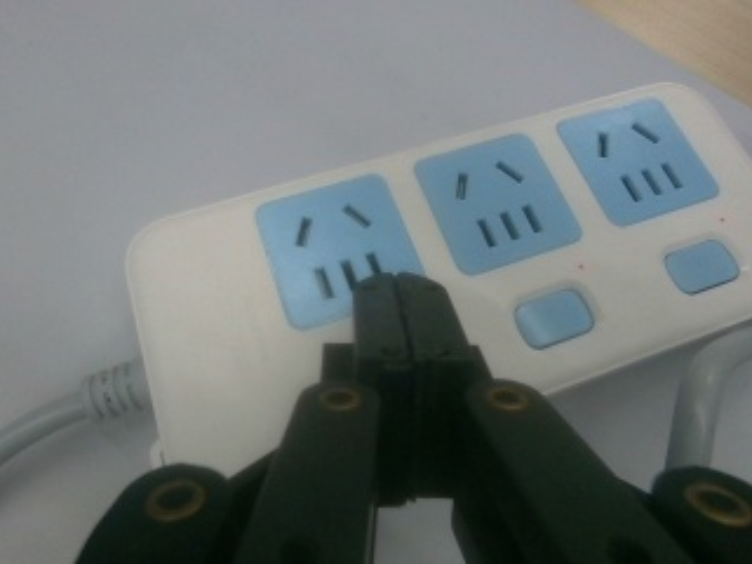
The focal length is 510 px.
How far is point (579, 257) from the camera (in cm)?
12.5
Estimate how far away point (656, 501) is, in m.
0.056
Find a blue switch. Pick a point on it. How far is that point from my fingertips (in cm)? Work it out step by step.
Where the fingertips would meet: pixel (389, 311), depth ≈ 11.2 cm
Blue switch: pixel (555, 313), depth ≈ 12.0 cm
Forward = object depth − fingertip depth = 12.0 − 11.2 = 0.8 cm
Right of the fingertips ≈ 4.0 cm
Down from the fingertips ≈ 0.1 cm
Straight-line distance = √(forward² + right² + down²) = √(0.8² + 4.0² + 0.1²) = 4.1 cm
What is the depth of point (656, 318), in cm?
12.1
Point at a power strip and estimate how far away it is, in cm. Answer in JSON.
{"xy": [593, 219], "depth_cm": 12.9}
